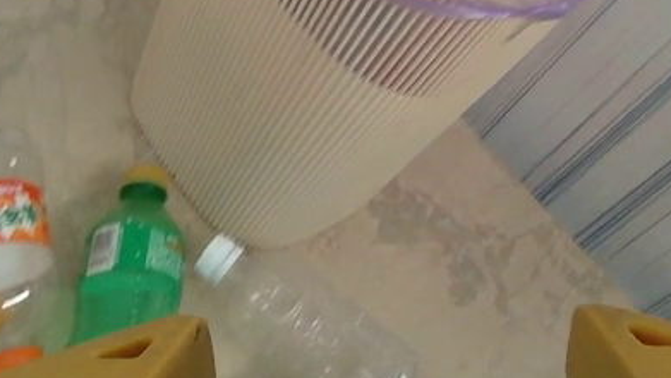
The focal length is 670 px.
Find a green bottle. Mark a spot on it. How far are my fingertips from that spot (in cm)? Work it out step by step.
Where the fingertips would meet: at (384, 338), depth: about 9.4 cm
Green bottle: at (132, 282), depth: about 38.4 cm
Ahead = object depth - fingertip depth = 38.4 - 9.4 = 29.0 cm
Right of the fingertips: about -14.3 cm
Down from the fingertips: about 7.5 cm
Straight-line distance = sqrt(ahead^2 + right^2 + down^2) = sqrt(29.0^2 + (-14.3)^2 + 7.5^2) = 33.2 cm
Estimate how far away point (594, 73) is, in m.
0.768
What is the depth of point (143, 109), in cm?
52.1
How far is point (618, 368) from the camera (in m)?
0.074
